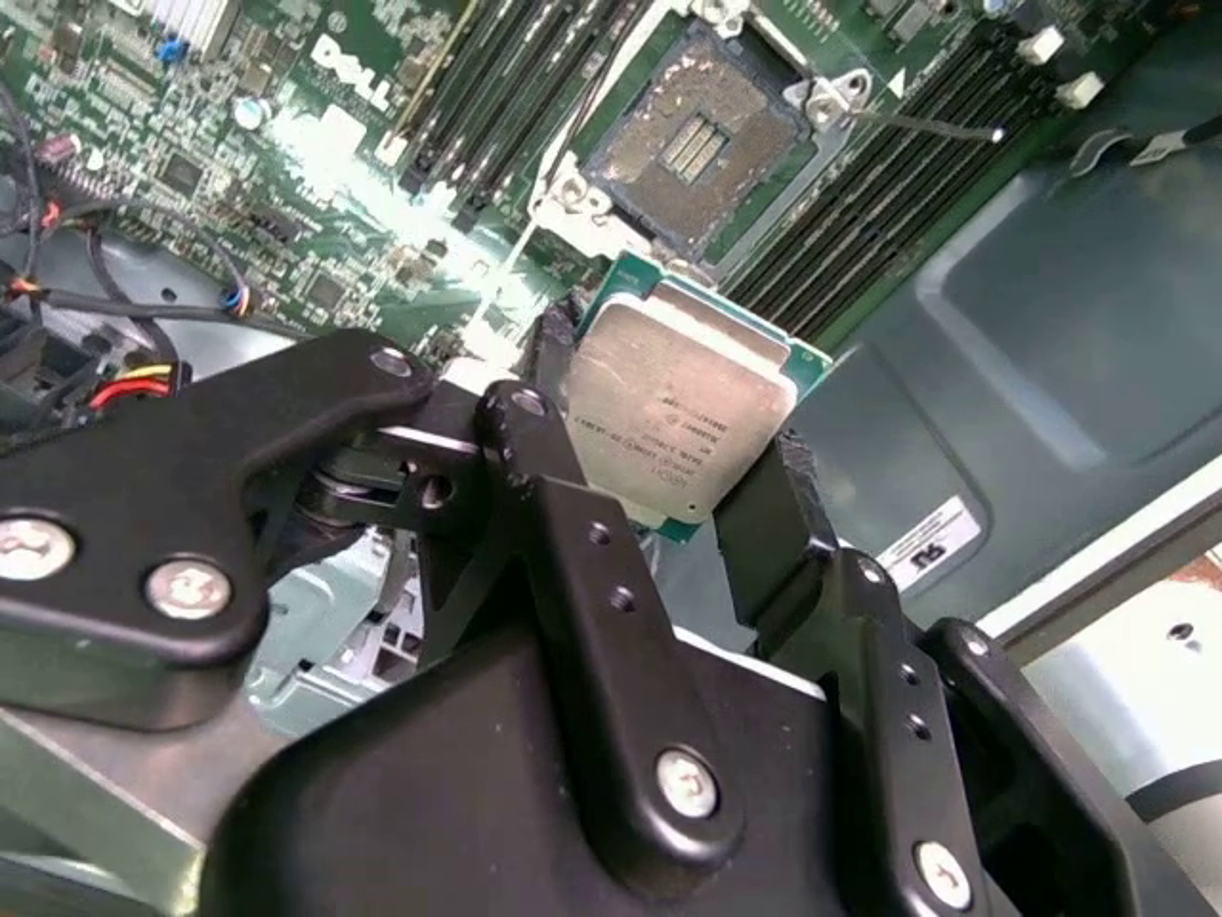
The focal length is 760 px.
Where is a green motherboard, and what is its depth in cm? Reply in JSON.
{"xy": [413, 167], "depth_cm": 23.7}
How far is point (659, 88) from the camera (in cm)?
23.7
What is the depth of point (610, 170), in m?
0.250
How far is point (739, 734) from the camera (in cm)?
8.1
